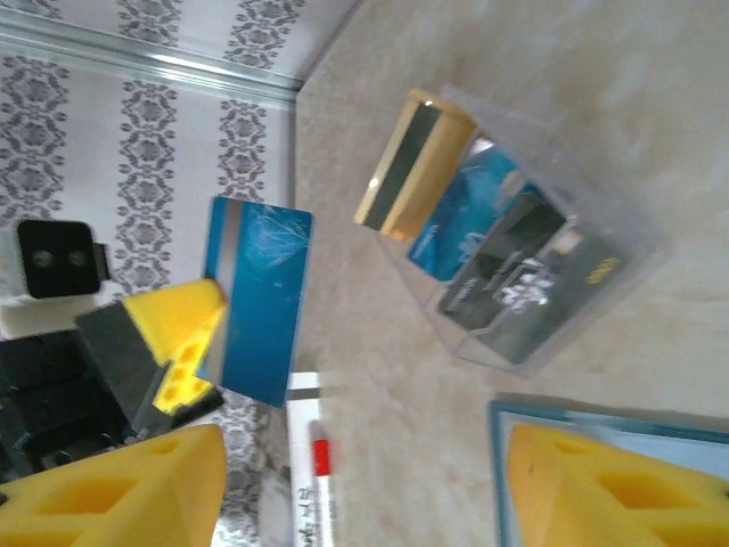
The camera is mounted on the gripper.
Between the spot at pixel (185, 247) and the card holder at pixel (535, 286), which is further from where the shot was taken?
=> The spot at pixel (185, 247) is the farther one.
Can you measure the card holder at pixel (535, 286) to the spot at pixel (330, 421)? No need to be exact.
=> The distance is about 35 cm.
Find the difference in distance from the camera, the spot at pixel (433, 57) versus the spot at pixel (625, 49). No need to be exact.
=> 14 cm more distance.
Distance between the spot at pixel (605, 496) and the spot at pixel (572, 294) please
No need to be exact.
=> Just about 17 cm.
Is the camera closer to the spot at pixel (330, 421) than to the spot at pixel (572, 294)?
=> no
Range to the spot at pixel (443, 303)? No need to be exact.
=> The spot at pixel (443, 303) sits about 25 cm away.
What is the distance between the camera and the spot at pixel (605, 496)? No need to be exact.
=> The spot at pixel (605, 496) sits about 6 cm away.
